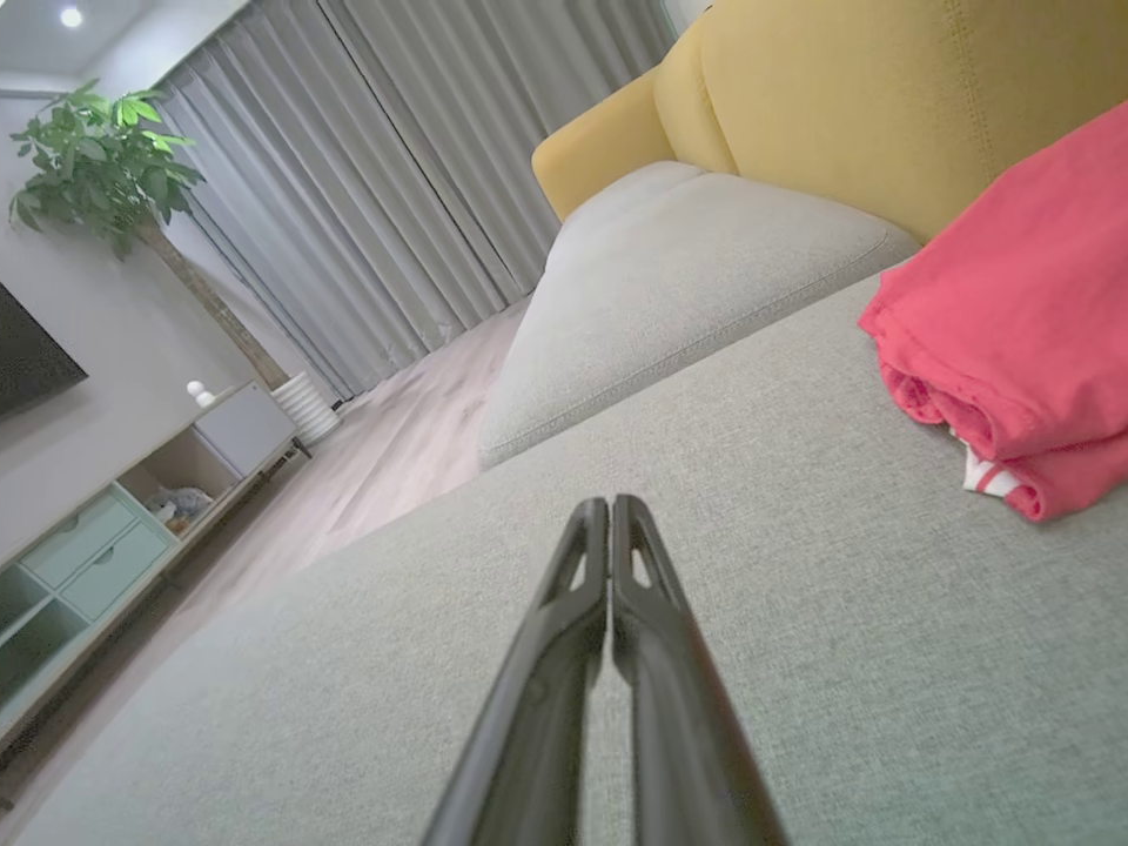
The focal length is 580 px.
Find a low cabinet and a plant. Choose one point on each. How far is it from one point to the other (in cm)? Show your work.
Low cabinet: pixel (64, 552), depth ≈ 178.6 cm
Plant: pixel (116, 154), depth ≈ 258.3 cm
Gap across the image ≈ 181.0 cm
Depth gap = 258.3 - 178.6 = 79.7 cm
Distance = √(gap across the image² + depth gap²) = √(181.0² + 79.7²) = 197.8 cm
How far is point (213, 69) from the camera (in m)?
3.094
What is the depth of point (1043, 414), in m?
0.183
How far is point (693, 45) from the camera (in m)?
1.377
